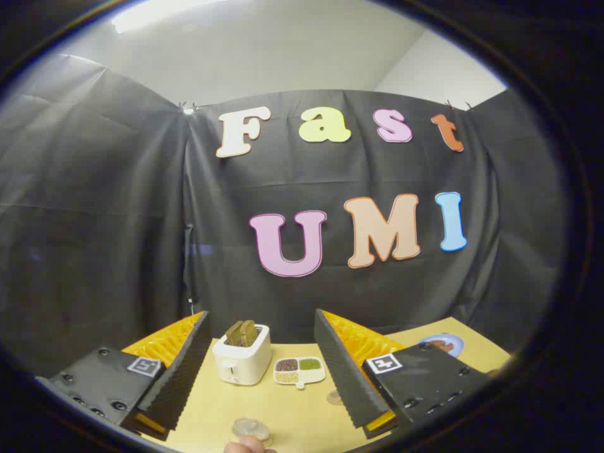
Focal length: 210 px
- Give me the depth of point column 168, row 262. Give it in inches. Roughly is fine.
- 26 inches.
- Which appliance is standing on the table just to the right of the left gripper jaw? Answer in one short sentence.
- It is a white toaster with slices of bread in it.
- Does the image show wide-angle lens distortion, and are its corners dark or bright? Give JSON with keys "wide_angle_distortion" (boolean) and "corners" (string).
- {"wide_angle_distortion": true, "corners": "dark"}
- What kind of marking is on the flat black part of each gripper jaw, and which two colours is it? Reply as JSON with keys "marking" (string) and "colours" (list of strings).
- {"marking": "square fiducial tag", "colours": ["black", "white"]}
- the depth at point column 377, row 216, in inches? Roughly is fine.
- 35 inches.
